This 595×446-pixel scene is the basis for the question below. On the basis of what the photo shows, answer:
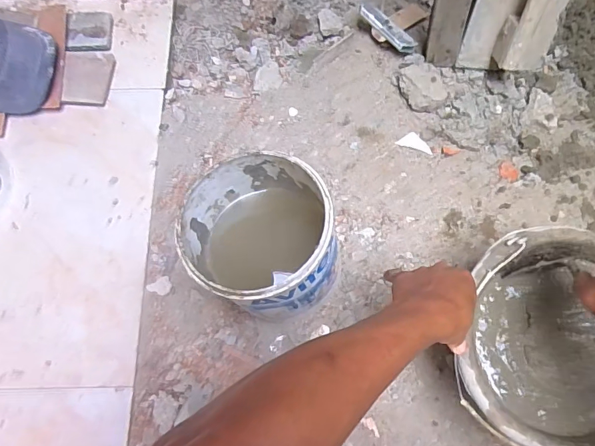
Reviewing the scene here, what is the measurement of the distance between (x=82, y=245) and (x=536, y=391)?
653 millimetres

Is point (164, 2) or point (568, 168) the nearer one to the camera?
point (568, 168)

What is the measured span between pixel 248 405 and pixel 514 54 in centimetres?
66.2

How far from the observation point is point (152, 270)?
2.219ft

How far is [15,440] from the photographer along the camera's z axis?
1.977 ft

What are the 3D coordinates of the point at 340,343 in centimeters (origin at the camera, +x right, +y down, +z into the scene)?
(3.0, 8.2, 28.7)

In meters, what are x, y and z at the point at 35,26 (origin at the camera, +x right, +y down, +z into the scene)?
(-0.423, -0.318, 0.741)

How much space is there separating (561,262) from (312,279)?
0.28 meters

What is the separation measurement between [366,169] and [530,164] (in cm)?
26.7

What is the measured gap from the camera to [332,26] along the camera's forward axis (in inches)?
31.23

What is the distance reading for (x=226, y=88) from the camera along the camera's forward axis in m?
0.77

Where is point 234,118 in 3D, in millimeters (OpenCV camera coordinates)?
(-107, -178, 754)

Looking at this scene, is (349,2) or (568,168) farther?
(349,2)

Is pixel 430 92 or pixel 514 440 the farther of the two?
pixel 430 92

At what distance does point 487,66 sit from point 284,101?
1.149ft

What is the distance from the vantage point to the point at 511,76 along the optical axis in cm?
72.6

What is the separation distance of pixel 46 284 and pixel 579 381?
0.73 metres

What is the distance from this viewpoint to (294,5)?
31.57 inches

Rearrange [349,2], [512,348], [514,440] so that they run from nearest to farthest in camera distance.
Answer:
[514,440] < [512,348] < [349,2]

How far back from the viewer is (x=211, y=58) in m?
0.80

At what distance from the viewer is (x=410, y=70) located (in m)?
0.71

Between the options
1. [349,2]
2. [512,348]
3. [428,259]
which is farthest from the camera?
[349,2]

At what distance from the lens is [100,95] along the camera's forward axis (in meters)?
0.76
